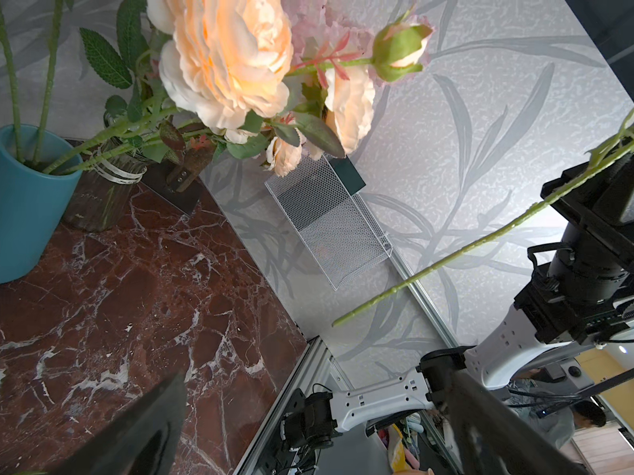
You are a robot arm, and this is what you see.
**Question:** Where does the blue vase sit laterally compared with the fingertips, in centimetres?
**Answer:** Left: 33.7 cm

**Question:** How far in the gripper's pointing direction does the blue vase lie beyond the fingertips, in centimetres?
**Answer:** Approximately 21.1 cm

